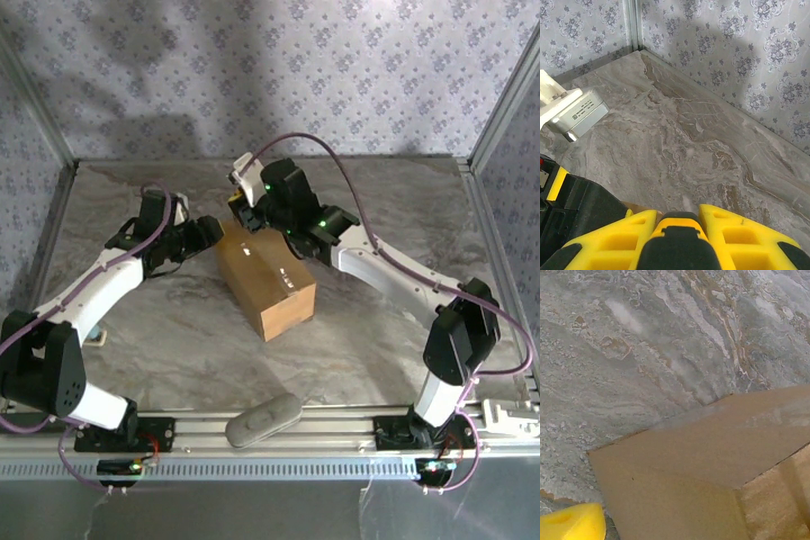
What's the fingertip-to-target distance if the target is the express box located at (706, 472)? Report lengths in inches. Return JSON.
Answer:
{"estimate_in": 0.6}
